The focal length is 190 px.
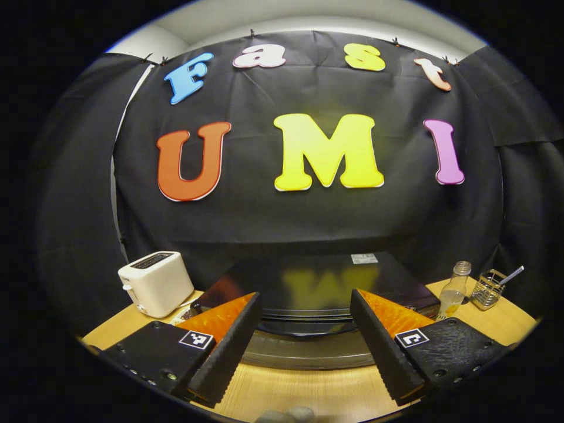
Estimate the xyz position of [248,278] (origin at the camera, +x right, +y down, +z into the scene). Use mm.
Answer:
(-55, 118, 276)

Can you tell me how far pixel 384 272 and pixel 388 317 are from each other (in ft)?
0.590

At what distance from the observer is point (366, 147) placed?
50.5cm

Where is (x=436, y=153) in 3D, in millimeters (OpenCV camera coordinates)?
(518, -239, 453)

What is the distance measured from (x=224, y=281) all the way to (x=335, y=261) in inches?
7.61

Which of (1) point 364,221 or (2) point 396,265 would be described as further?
(1) point 364,221

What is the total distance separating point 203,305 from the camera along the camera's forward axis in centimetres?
19.1

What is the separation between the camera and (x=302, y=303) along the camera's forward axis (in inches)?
7.49

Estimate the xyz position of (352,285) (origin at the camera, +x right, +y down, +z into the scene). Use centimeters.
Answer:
(9.1, 11.1, 21.7)

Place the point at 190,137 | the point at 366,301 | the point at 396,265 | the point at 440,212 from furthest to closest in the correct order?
1. the point at 190,137
2. the point at 440,212
3. the point at 396,265
4. the point at 366,301

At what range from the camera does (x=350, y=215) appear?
505mm

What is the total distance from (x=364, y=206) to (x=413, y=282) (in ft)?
1.129

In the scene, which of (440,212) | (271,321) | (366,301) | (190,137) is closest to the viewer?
(366,301)

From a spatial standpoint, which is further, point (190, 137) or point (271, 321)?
point (190, 137)

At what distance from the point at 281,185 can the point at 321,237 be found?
0.205m

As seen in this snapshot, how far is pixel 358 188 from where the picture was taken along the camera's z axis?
0.504 meters

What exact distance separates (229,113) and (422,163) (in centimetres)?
68.9

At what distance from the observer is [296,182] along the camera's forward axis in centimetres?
52.9

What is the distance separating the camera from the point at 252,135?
55.4 centimetres

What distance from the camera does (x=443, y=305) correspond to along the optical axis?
20.2 centimetres

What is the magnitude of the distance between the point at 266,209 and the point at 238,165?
0.180 meters

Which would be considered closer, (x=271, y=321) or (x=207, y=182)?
(x=271, y=321)

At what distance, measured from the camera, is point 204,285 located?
571mm
